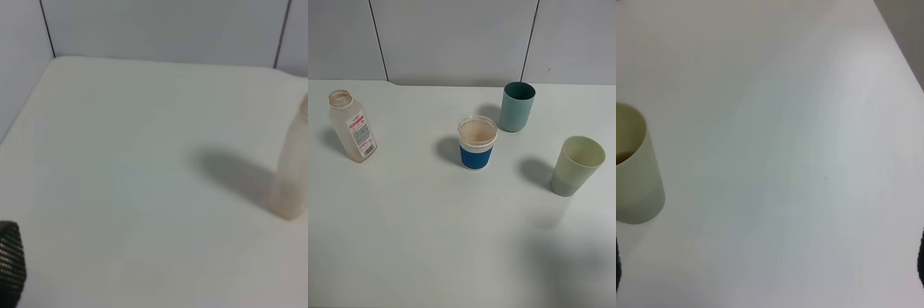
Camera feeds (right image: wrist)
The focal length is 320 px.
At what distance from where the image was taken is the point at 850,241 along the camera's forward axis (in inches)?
13.22

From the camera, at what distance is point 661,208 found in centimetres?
33.5

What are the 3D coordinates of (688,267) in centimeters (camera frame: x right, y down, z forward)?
(-7.8, 10.8, 30.8)

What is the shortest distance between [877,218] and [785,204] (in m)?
0.10

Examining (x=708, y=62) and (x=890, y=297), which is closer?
(x=890, y=297)

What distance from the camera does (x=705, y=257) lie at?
0.32 meters

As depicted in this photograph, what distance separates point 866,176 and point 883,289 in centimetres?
12.2

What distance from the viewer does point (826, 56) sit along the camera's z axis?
495 mm

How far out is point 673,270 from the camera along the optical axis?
0.31 m

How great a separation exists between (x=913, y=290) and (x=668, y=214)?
25.0cm

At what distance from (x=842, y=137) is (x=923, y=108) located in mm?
131

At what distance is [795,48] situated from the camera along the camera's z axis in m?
0.50

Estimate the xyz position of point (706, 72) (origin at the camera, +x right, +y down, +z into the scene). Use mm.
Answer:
(-92, -117, 455)

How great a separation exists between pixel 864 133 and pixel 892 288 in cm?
18.3

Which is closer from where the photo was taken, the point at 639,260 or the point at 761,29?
the point at 639,260

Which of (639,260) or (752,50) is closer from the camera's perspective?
(639,260)

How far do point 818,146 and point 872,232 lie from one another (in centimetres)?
11.6

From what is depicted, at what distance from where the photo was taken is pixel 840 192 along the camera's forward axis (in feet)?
1.20

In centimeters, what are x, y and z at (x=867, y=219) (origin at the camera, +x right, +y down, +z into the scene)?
(10.4, 6.9, 35.1)

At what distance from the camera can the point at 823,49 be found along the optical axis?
1.652 feet

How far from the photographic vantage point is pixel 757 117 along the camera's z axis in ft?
1.37
